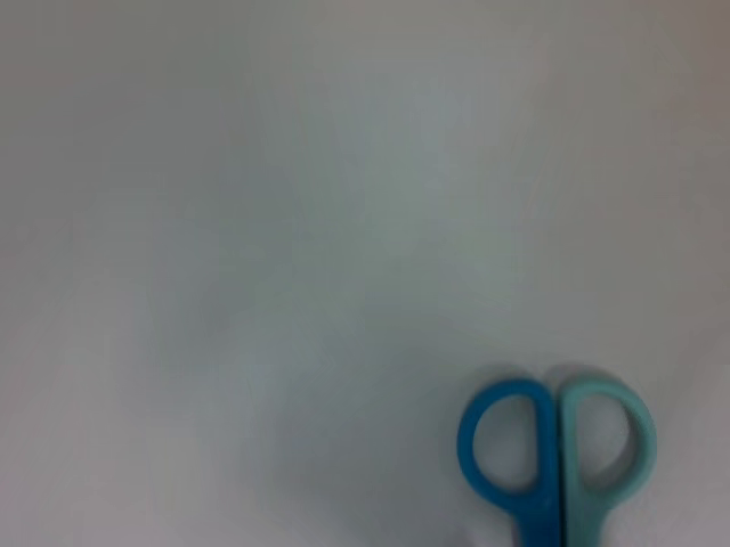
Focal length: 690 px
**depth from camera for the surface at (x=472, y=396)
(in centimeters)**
18.8 centimeters

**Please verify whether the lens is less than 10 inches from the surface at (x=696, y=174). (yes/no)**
yes

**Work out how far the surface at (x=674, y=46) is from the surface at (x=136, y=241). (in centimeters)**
15.8 centimeters

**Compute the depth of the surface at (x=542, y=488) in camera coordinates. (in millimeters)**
179 millimeters

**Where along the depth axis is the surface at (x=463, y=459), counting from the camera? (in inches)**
7.1 inches

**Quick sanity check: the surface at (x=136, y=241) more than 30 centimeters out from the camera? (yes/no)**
no

